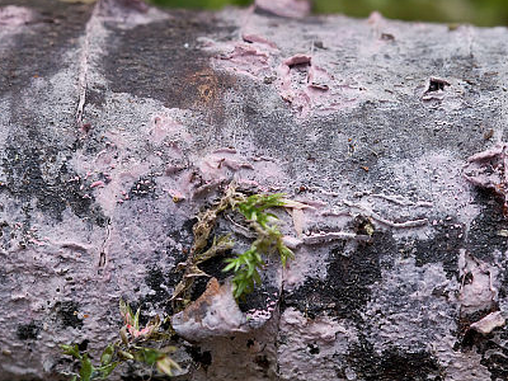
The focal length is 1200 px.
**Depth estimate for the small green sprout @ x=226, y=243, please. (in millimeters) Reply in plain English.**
Depth: 142 mm.

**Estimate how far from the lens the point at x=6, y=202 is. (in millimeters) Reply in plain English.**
The depth is 145 mm.

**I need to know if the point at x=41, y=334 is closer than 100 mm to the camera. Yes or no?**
No.

